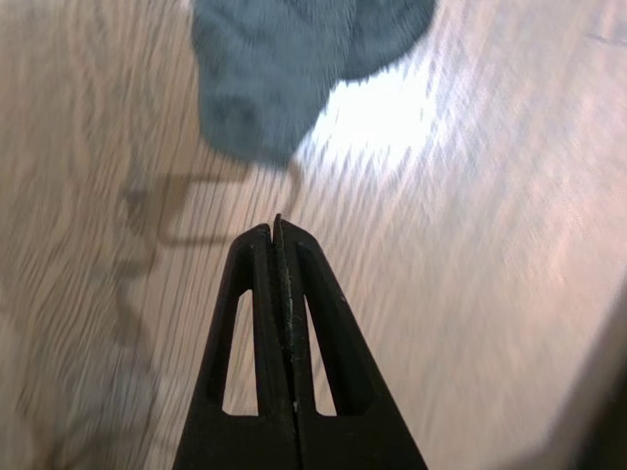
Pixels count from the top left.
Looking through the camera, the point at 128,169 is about 36.2 centimetres away.
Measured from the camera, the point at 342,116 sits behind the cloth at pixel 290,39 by 6.4 centimetres.
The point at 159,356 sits 40.7 centimetres from the camera.
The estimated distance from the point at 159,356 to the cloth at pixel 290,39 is 24.6 centimetres.
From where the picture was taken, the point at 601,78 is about 39.7 centimetres away.
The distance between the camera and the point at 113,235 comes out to 37.4 centimetres.
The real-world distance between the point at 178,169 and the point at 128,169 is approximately 3.4 centimetres.
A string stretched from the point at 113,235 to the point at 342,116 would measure 17.7 centimetres.
